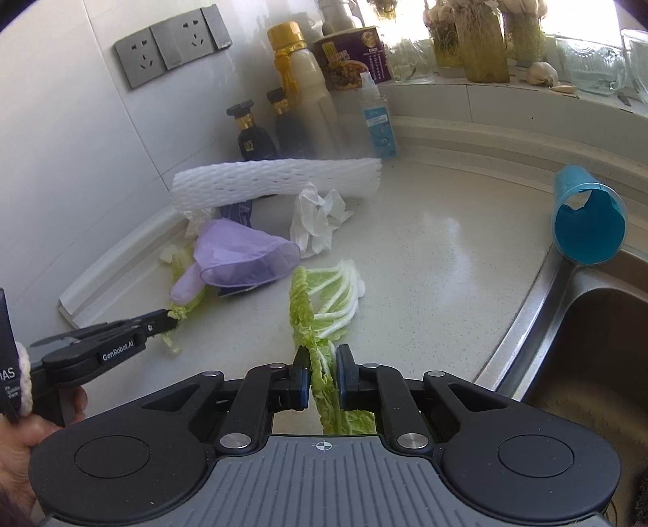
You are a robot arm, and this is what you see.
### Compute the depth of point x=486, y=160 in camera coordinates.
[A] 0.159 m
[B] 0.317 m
[B]

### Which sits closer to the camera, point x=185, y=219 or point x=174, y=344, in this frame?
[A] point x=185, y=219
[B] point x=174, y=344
[B]

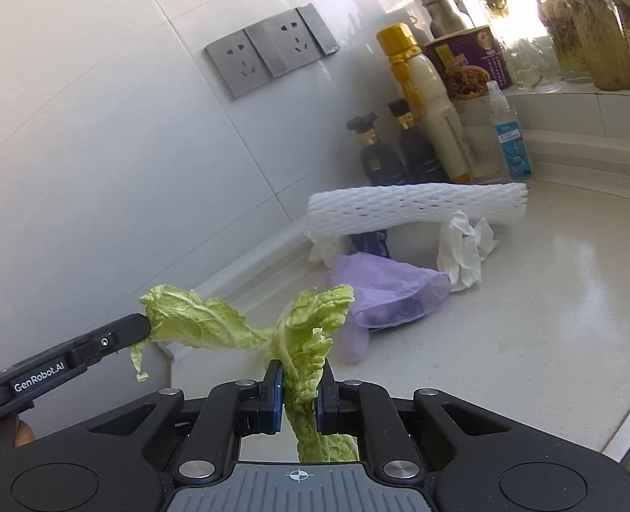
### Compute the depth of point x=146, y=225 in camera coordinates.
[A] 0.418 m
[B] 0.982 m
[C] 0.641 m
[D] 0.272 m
[A]

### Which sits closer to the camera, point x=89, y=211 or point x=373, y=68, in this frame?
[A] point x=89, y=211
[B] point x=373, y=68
[A]

